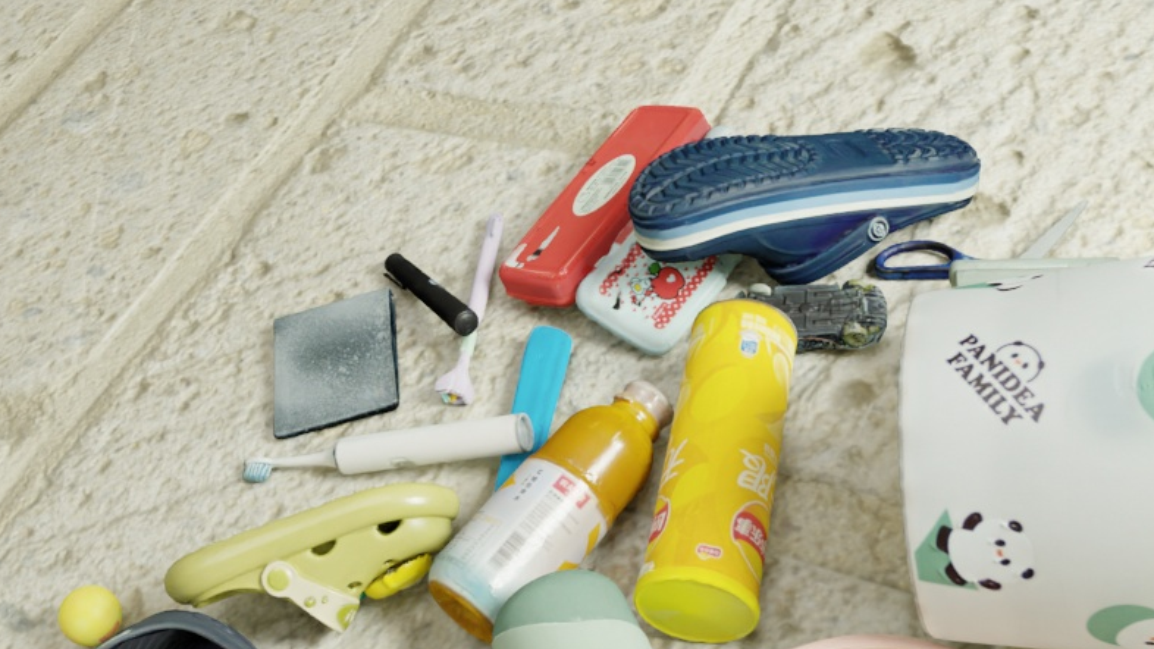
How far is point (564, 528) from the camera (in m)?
0.796
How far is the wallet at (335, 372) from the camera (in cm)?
99.9
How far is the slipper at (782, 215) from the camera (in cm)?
92.5
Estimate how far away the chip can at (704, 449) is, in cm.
81.6
